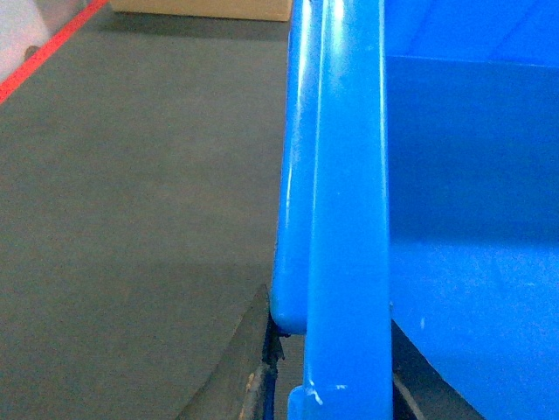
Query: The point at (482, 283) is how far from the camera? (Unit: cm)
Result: 21.9 centimetres
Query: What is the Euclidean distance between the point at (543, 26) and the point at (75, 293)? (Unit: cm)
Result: 47.6 centimetres
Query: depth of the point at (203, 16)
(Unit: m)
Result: 0.867 metres
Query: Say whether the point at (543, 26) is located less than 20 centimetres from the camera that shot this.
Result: no
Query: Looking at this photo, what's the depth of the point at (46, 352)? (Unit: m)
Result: 0.336 metres
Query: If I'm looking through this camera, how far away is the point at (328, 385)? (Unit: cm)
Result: 6.1 centimetres
